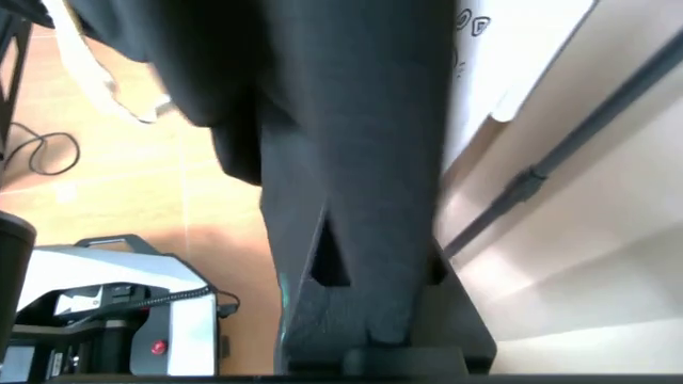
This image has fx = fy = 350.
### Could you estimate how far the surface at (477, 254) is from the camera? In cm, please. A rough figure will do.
98

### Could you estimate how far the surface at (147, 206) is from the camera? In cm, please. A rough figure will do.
116

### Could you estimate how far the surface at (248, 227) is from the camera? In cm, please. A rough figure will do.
118

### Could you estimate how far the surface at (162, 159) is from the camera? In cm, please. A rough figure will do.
125

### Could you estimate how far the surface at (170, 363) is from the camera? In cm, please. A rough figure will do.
76

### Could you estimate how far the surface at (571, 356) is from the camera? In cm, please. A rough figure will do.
77

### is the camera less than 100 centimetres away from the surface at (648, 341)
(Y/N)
Y

